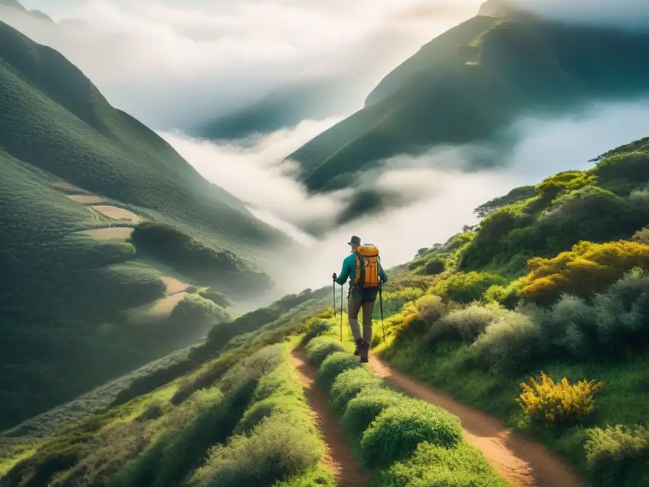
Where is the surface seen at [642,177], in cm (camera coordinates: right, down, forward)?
(1715, -354, 2484)

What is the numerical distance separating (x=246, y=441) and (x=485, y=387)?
5.44 m

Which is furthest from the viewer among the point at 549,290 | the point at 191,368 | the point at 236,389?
the point at 191,368

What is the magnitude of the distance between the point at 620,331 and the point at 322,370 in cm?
763

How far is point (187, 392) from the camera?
2950 cm

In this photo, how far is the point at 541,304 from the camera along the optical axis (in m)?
12.8

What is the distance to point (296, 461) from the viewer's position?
8.26m

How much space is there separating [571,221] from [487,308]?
27.6 feet

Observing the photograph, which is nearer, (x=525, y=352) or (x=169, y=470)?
(x=525, y=352)

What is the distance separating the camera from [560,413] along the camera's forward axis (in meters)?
8.06

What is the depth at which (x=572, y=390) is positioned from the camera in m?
8.27

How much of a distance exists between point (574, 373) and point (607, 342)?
45.3 inches

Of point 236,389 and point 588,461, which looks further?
point 236,389

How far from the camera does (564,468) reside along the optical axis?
23.5 ft

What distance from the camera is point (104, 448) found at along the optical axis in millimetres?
25141

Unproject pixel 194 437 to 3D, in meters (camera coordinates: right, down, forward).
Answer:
(-4.25, 6.37, 15.09)

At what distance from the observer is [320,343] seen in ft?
55.8

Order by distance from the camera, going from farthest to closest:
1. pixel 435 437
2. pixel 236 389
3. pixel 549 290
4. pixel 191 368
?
pixel 191 368 > pixel 236 389 > pixel 549 290 > pixel 435 437

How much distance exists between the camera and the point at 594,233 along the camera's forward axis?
61.7 feet

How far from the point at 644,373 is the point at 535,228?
14166 mm

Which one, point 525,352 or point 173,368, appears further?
point 173,368

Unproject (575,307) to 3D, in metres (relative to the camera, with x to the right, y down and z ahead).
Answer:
(5.81, 1.49, 10.68)

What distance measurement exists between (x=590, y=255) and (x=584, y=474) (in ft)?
25.9
